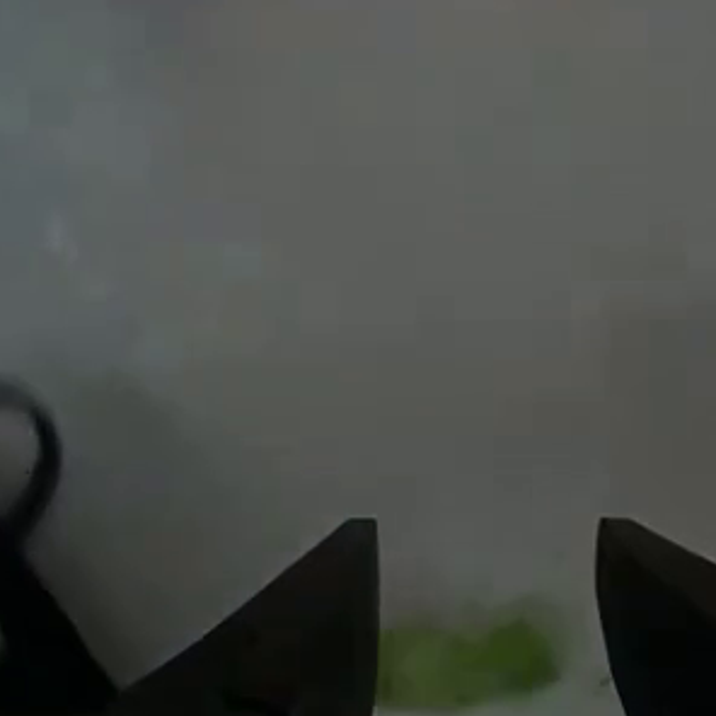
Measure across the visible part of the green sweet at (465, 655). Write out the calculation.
True span ≈ 1.8 cm
Endpoints: (463, 627), (471, 706)
Apparent span = sqrt((471 - 463)^2 + (706 - 627)^2) = 79 px
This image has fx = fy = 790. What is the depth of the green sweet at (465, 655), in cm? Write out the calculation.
Distance = focal length * true span / apparent span = 790 * 1.8 / 79 = 18.0 cm
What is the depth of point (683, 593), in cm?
7.8
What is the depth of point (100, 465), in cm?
20.2
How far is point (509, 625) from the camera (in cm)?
17.3
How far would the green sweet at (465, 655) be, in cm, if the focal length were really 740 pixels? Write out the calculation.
Distance = focal length * true span / apparent span = 740 * 1.8 / 79 = 16.9 cm
